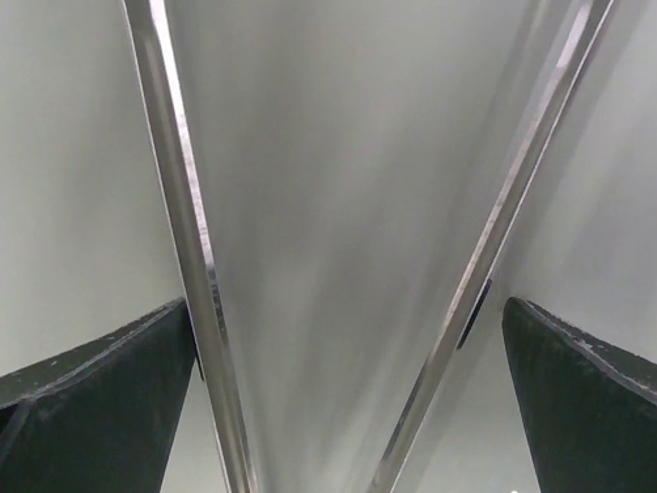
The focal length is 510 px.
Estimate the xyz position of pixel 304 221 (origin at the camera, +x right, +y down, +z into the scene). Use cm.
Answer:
(-0.7, -0.7, 15.4)

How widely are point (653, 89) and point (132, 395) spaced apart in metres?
0.15

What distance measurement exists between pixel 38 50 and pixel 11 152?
32mm

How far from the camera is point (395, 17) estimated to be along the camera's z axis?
14.1cm

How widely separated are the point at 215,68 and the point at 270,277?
0.207ft

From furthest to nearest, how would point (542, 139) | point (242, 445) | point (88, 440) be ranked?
point (242, 445) > point (542, 139) > point (88, 440)

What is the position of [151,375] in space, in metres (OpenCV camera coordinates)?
(-0.040, 0.029, 0.119)

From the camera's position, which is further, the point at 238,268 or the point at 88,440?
the point at 238,268

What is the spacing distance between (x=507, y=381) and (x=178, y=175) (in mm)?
118

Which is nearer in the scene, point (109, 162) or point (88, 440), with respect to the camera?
point (88, 440)

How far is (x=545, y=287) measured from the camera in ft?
0.49

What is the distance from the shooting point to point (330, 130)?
148 mm

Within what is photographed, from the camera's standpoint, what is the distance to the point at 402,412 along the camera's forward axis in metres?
0.16

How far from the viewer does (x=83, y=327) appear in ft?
0.55

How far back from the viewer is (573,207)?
0.472 ft

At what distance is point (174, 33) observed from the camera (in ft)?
0.49

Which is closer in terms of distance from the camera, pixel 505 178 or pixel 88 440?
pixel 88 440

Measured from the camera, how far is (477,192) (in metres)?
0.15

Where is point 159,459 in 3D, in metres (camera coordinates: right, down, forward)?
(-0.040, 0.051, 0.124)

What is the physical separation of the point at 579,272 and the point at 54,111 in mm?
163

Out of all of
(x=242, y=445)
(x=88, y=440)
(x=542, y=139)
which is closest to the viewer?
(x=88, y=440)

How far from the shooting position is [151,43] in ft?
0.49

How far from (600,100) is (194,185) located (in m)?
0.12
